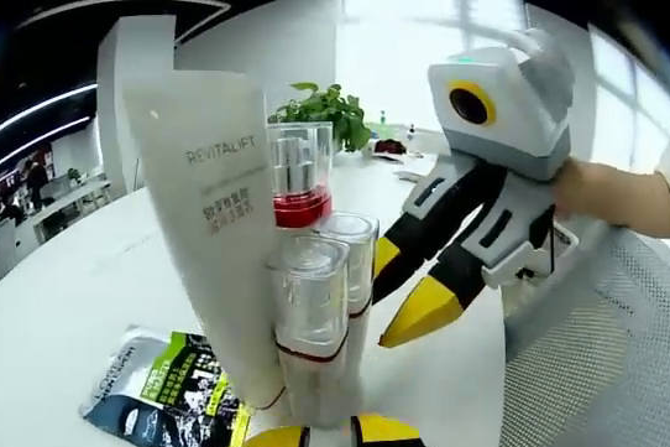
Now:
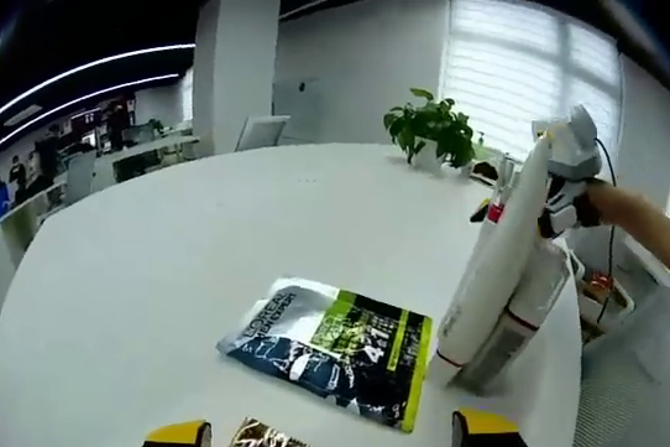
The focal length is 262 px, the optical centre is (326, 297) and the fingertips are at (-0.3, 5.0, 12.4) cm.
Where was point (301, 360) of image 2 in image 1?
[132, 415]
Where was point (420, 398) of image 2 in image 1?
[242, 442]
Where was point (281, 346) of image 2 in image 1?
[118, 403]
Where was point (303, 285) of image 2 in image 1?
[145, 334]
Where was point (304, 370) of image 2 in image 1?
[134, 426]
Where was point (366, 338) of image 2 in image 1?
[188, 382]
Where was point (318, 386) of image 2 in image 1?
[143, 441]
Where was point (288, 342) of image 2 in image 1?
[123, 399]
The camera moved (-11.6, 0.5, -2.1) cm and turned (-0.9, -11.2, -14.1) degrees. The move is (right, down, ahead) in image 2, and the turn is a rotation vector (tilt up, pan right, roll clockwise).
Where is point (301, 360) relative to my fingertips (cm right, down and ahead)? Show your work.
In image 1: (132, 415)
Lens distortion: too large to triangulate
Depth by eye ≈ 19.3 cm
Right of the camera ≈ -1.9 cm
Down from the camera ≈ 4.8 cm
Offset = (right, down, depth) − fingertips = (-1.9, 4.8, 19.3) − (-0.3, 5.0, 12.4) = (-1.6, -0.2, 6.9) cm
If I closed now, would that point be between the fingertips? no
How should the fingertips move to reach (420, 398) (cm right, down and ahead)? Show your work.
In image 1: (242, 442)
Lens distortion: too large to triangulate
Depth by eye ≈ 17.3 cm
Right of the camera ≈ 6.9 cm
Down from the camera ≈ 7.4 cm
Offset = (right, down, depth) − fingertips = (6.9, 7.4, 17.3) − (-0.3, 5.0, 12.4) = (7.2, 2.4, 4.9) cm
If I closed now, would that point be between the fingertips? no
